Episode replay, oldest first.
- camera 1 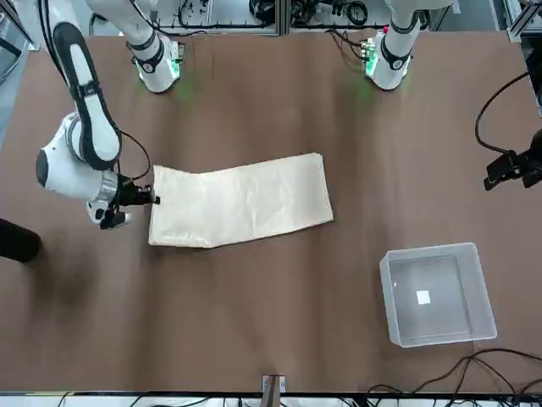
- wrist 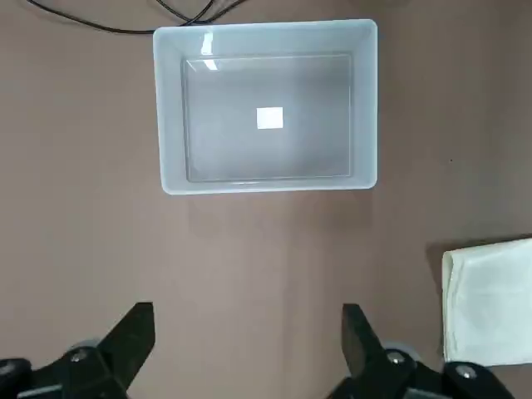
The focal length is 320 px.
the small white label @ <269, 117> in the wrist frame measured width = 4.5 cm
